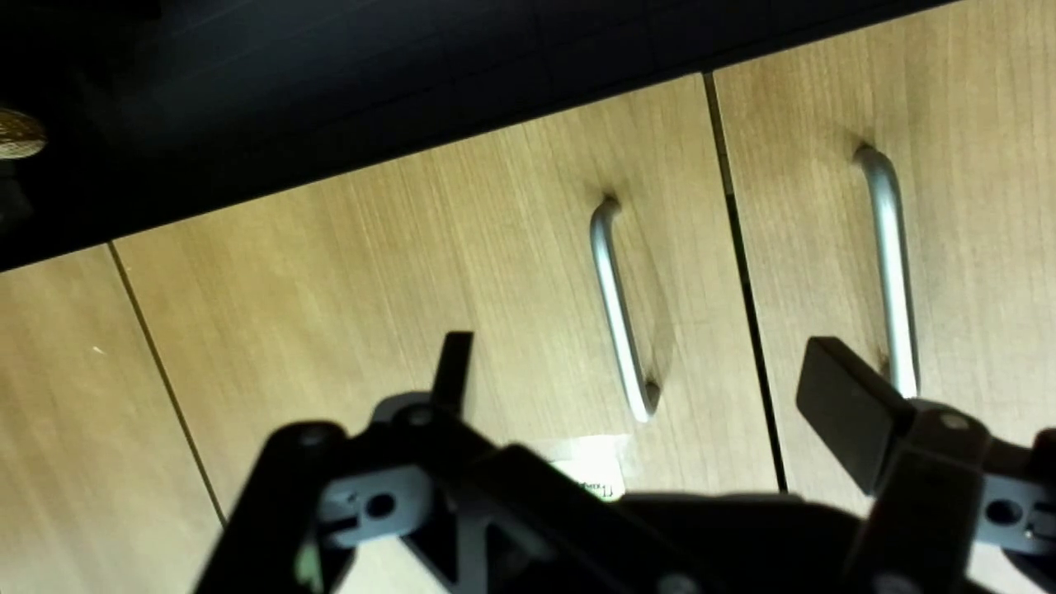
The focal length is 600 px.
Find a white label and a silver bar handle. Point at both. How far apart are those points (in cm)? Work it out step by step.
White label: pixel (596, 473), depth ≈ 33.3 cm
Silver bar handle: pixel (619, 306), depth ≈ 26.9 cm
Difference across the image ≈ 9.3 cm
Depth difference = 33.3 - 26.9 = 6.4 cm
Total distance = √(difference across the image² + depth difference²) = √(9.3² + 6.4²) = 11.3 cm
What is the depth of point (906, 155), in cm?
25.2
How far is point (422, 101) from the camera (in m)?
0.657
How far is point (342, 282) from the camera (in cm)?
35.4
